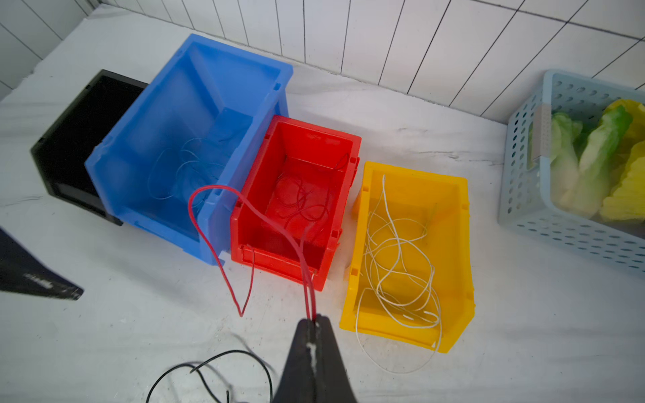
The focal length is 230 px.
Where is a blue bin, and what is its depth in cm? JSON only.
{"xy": [184, 140], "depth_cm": 34.3}
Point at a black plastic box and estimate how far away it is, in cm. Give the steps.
Location: (61, 151)
Endpoints: (73, 204), (96, 75)
Span in pixels = sqrt((96 - 73)^2 + (204 - 75)^2) = 131 px
Physical span: about 17.7 cm
Depth = focal length * physical span / span in pixels = 230 * 17.7 / 131 = 31.1 cm
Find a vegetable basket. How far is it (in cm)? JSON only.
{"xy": [574, 94], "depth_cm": 31.6}
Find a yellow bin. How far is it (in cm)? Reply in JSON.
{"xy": [426, 197], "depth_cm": 30.1}
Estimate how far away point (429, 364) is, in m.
0.271
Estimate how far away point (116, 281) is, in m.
0.307
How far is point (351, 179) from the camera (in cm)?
27.0
